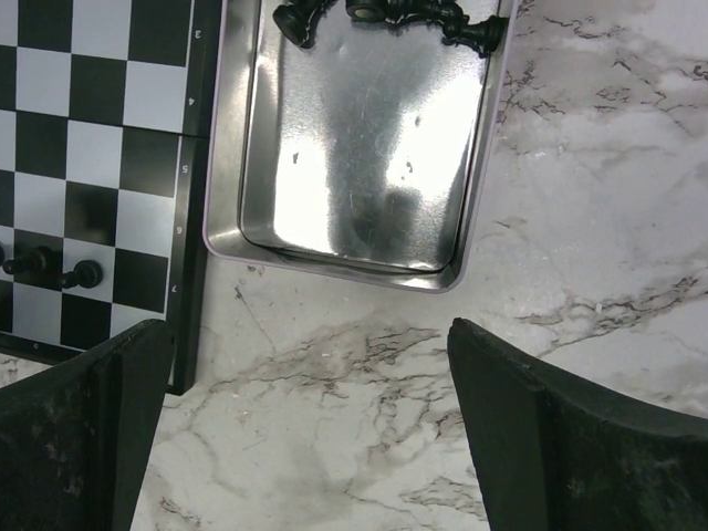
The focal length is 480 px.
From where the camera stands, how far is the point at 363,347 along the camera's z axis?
0.860 feet

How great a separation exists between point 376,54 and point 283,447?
220 millimetres

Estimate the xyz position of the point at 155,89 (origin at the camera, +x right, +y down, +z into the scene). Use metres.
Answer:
(-0.100, -0.088, 0.234)

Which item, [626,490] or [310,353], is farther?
[310,353]

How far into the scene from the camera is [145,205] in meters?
0.24

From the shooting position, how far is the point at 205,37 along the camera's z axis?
22.8cm

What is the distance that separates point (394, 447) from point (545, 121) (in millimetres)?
187

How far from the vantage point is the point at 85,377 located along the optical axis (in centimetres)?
9.5

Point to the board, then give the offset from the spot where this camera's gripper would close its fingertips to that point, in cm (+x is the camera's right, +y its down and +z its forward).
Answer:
(19, 111), offset (-16.4, -10.2, 9.6)

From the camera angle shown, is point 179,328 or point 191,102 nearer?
point 191,102

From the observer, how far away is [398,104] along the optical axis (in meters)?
0.24

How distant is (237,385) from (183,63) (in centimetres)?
17.5

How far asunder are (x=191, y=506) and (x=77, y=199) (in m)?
0.20

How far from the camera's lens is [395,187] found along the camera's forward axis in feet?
0.80

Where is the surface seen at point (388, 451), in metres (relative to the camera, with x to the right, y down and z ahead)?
(0.019, 0.105, 0.271)

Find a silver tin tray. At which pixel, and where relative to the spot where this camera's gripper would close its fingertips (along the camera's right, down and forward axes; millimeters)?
(362, 133), offset (18, -86, 92)

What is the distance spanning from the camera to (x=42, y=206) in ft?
0.83

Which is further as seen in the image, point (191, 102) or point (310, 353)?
point (310, 353)

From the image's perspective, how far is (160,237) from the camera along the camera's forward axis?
247mm
